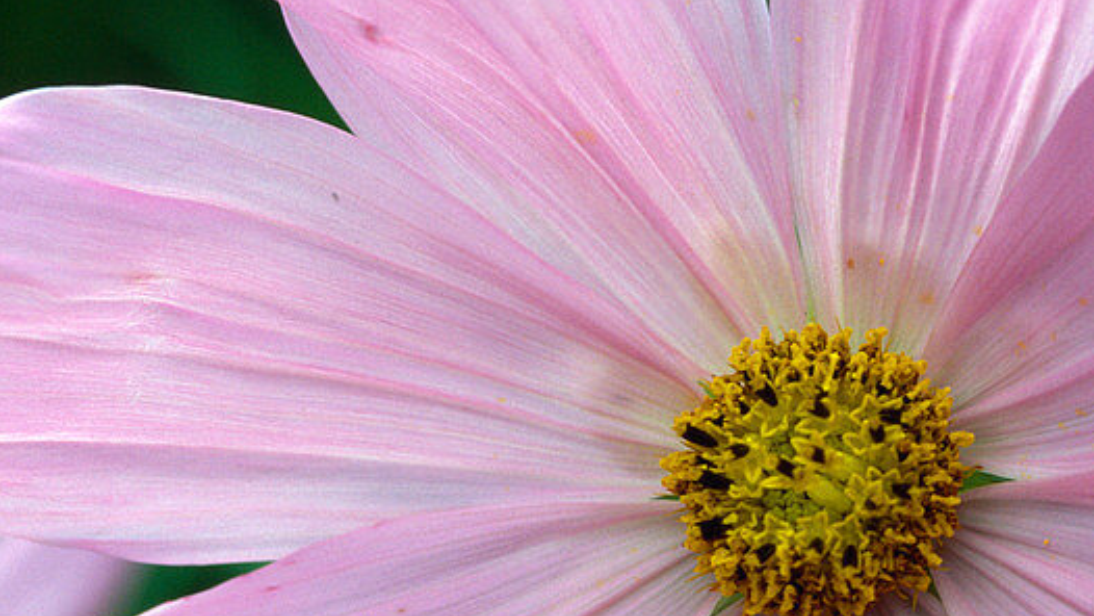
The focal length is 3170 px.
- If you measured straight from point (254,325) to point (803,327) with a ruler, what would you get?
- About 0.03m, straight-line.
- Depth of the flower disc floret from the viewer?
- Roughly 0.17m from the viewpoint.
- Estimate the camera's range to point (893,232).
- 0.17m.
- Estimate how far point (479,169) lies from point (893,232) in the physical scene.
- Around 0.02m.
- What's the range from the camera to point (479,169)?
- Around 0.16m.
